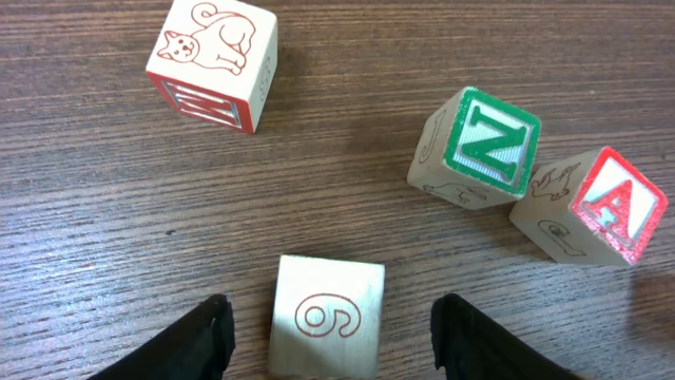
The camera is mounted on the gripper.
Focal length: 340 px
Operator check: the green-topped cube near (x=477, y=147) left or right of TCP? Answer: right
The small wooden cube near (x=589, y=211): nearer than 20 centimetres to the end effector's fingertips? Answer: yes
Would a 1 centimetre advance of the TCP along its approach vector fall short of the green-topped cube near (x=477, y=147)? Answer: yes
What up/down adjustment of the end effector, in its own frame, centers it on the green-topped cube near (x=477, y=147)? I need it in centimetres. Use signs: + is down. Answer: -3.6
